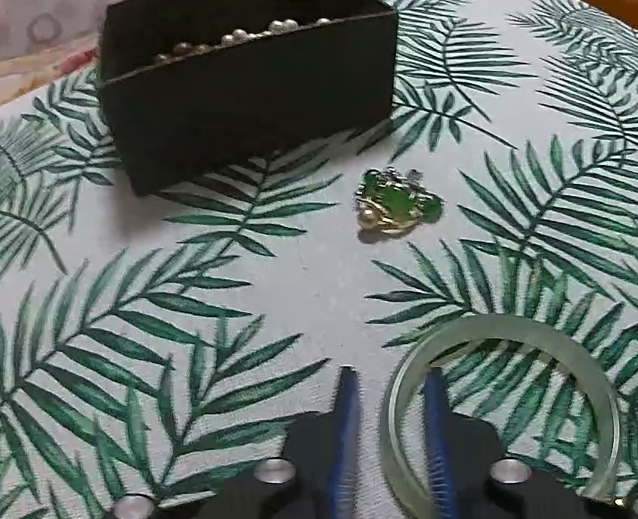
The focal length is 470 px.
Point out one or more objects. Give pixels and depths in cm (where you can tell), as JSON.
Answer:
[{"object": "black box", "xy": [250, 70], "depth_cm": 17.1}, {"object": "pale green bangle", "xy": [500, 403]}, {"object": "palm-leaf tablecloth", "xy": [91, 297], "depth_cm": 16.0}]

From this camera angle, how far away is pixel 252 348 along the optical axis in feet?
0.469

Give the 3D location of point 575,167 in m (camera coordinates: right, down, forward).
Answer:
(0.118, -0.044, 0.190)

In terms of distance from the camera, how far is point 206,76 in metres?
0.165

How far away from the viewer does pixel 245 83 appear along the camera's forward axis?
175 millimetres

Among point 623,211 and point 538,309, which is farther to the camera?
point 623,211

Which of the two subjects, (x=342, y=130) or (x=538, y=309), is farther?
(x=342, y=130)

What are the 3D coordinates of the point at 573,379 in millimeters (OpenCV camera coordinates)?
(78, 37, 125)

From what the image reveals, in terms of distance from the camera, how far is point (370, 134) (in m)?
0.211

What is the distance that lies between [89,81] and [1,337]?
202 millimetres

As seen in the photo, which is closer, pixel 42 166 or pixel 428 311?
pixel 428 311

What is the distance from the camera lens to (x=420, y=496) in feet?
0.353

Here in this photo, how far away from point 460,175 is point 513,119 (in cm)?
6.0

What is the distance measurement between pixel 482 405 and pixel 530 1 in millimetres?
391

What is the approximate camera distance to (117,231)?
18.2cm

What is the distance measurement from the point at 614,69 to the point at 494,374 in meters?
0.267

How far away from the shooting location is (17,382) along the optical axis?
13.8 centimetres

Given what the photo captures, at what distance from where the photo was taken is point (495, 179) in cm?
18.7
